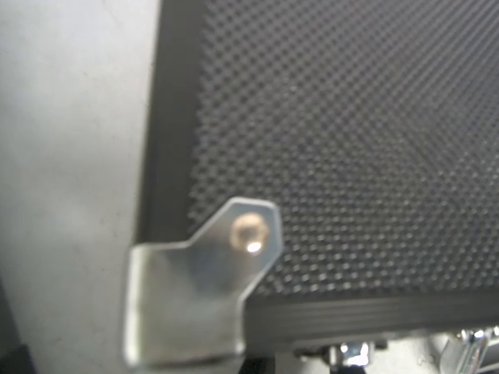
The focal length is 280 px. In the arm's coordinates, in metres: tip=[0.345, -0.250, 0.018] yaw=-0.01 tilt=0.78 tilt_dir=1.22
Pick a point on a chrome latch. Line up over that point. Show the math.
Chrome latch: at (353, 353)
Spot straight below the gripper: (285, 339)
Error right in the picture ~ 0.009 m
Error up in the picture ~ 0.002 m
Picture right, in the arm's axes = (cos(yaw), sin(yaw)) = (cos(-0.01), sin(-0.01)) = (1.000, -0.010)
Picture up, in the arm's axes = (-sin(yaw), cos(yaw)) = (0.010, 1.000)
Move = error right * picture right + error up * picture up = 0.009 * (1.000, -0.010) + 0.002 * (0.010, 1.000) = (0.009, 0.002) m
Goal = tip + move = (0.345, -0.250) + (0.009, 0.002) = (0.354, -0.248) m
Distance to move = sqrt(0.009**2 + 0.002**2) = 0.009 m
Lined up before the move (within 0.02 m)? 0.009 < 0.02, so yes
